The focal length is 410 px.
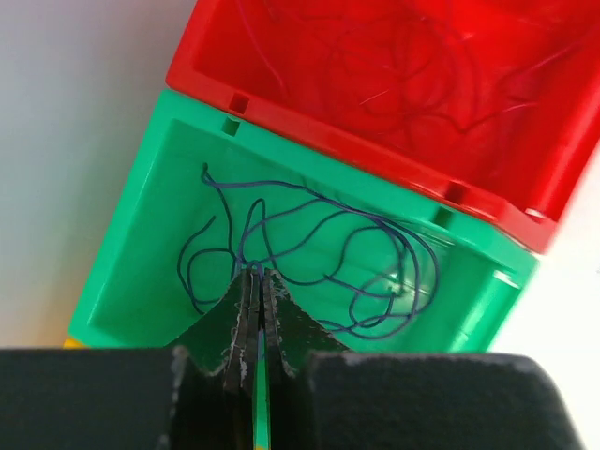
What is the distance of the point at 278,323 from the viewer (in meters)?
0.091

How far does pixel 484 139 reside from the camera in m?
0.216

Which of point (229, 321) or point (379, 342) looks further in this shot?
point (379, 342)

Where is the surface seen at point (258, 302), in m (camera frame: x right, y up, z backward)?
(-0.011, -0.020, -0.107)

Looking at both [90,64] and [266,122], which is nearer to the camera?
[266,122]

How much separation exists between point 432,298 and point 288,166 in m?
0.110

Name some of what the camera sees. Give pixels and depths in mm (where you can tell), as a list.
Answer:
- blue cable [333, 244]
- green bin [136, 234]: 179 mm

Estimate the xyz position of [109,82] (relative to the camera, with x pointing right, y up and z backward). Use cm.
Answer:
(-12.5, 9.3, -25.8)

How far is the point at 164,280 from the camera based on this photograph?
23.0 cm

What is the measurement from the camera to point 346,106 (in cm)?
22.8

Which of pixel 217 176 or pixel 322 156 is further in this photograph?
pixel 217 176

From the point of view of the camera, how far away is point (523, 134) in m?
0.198

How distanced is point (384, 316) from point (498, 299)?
6.2cm

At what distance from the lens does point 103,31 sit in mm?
256

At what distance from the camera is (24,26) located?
0.266m

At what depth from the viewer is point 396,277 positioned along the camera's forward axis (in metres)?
0.228

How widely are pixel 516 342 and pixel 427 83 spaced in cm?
14.6

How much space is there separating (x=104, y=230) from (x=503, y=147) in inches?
9.50
